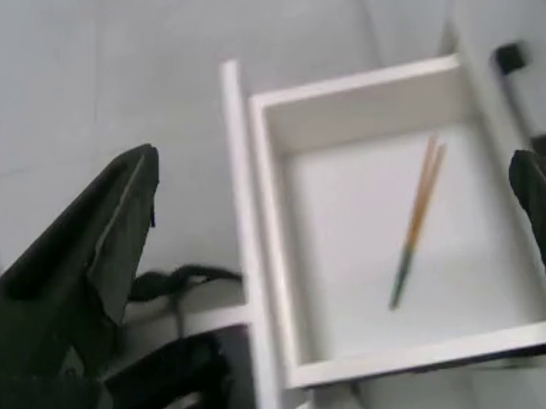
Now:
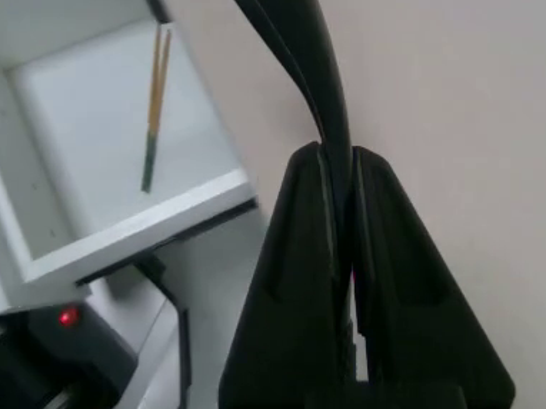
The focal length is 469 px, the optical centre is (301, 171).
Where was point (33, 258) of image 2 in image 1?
[298, 362]
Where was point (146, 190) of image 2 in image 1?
[394, 308]
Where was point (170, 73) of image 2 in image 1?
[440, 190]
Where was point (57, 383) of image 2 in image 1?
out of view
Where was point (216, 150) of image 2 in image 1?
[479, 282]
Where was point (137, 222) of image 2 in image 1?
[411, 350]
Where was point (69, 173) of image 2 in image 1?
[322, 269]
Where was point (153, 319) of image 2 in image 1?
out of view
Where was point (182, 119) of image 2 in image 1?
[446, 239]
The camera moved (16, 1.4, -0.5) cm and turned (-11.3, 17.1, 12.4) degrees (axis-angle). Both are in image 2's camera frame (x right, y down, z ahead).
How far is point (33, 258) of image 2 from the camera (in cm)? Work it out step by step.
In image 1: (298, 362)
Lens distortion: small
Without the rotation = (298, 362) rotated by (11.3, -17.1, -12.4) degrees = (190, 277)
Parallax in x = 190 − 33 = 157 px
Pixels from centre = 190 − 301 = -111 px
Depth = (focal length × move right − pixels from centre × move ahead) ÷ parallax = (469 × 16 − (-111) × (-0.5)) ÷ 157 = (7504 − 55.5) ÷ 157 = 7448.5 ÷ 157 = 47.4 cm
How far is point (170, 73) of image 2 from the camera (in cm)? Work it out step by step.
In image 1: (440, 190)
Lens distortion: small
Without the rotation = (440, 190) rotated by (11.3, -17.1, -12.4) degrees = (289, 83)
Parallax in x = 289 − 170 = 119 px
Pixels from centre = 289 − 301 = -12 px
Depth = (focal length × move right − pixels from centre × move ahead) ÷ parallax = (469 × 16 − (-12) × (-0.5)) ÷ 119 = (7504 − 6) ÷ 119 = 7498 ÷ 119 = 63.0 cm
